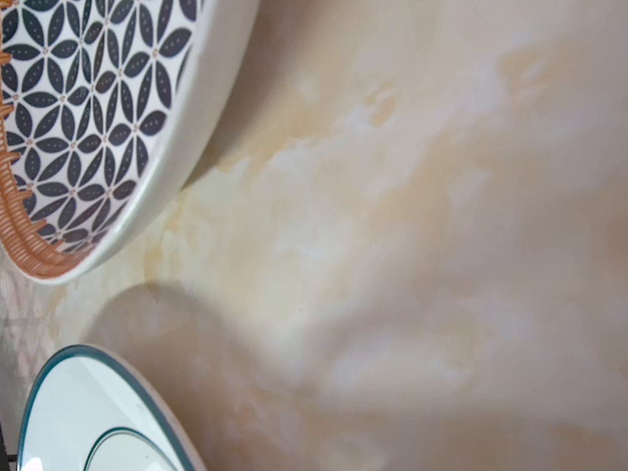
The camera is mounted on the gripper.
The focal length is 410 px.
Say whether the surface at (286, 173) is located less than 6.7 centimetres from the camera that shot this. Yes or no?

no

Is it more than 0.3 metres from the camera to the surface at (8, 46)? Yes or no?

no

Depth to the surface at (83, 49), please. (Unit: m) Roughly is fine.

Estimated at 0.19 metres.

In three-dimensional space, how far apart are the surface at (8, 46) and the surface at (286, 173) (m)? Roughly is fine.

Roughly 0.18 metres in a straight line.

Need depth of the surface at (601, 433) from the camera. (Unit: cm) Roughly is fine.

It's 7 centimetres away.

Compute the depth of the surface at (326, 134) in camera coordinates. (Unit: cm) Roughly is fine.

Estimated at 11 centimetres.

